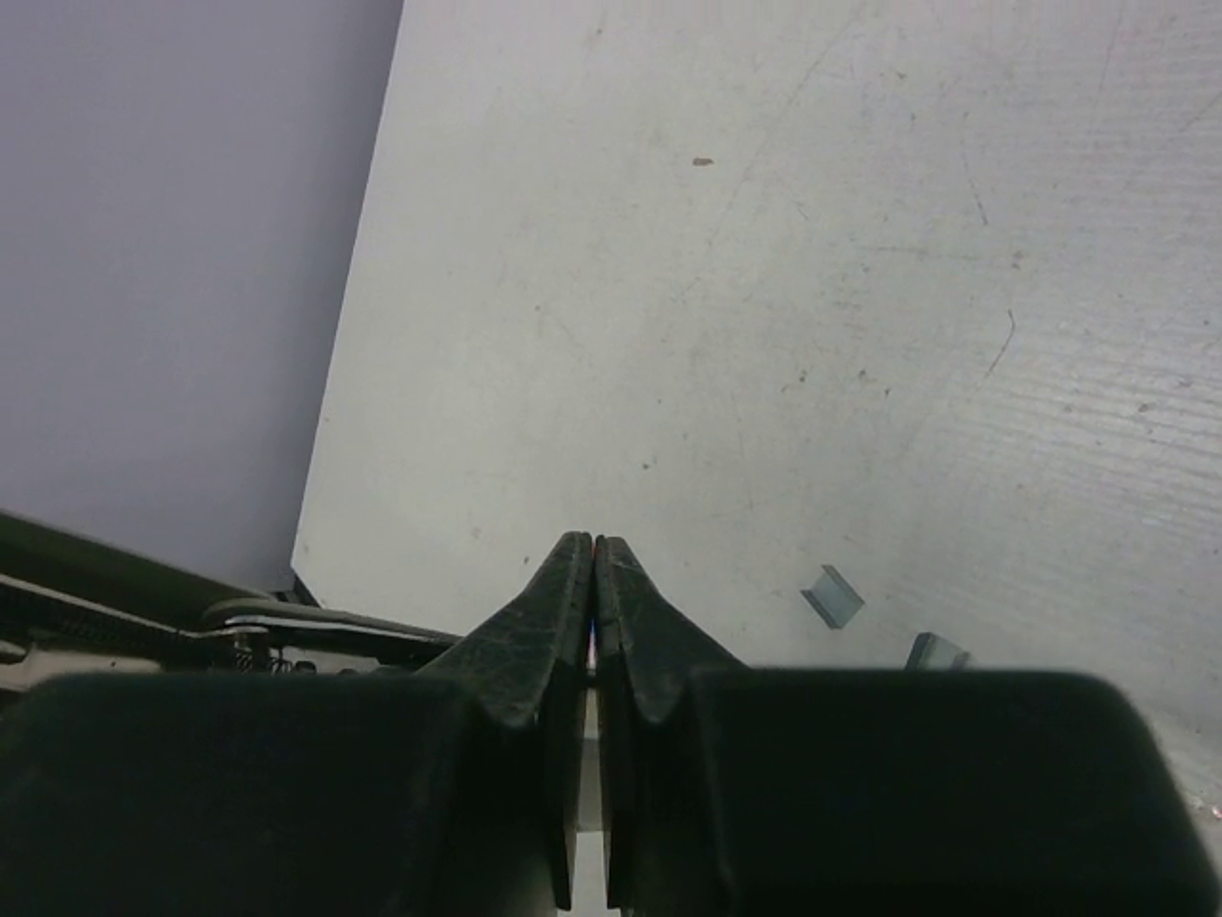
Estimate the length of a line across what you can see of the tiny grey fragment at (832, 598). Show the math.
Physical span ≈ 1.5 cm
Endpoints: (817, 583), (851, 617)
Span in pixels = √((851 − 817)² + (617 − 583)²) = 48 px
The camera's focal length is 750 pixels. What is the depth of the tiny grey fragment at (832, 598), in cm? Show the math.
Distance = focal length × physical span / span in pixels = 750 × 1.5 / 48 = 23.4 cm
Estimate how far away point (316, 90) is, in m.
0.629
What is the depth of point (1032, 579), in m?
0.203
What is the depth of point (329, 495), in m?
0.609
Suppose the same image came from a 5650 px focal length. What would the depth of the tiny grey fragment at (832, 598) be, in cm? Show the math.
Distance = focal length × physical span / span in pixels = 5650 × 1.5 / 48 = 176.6 cm
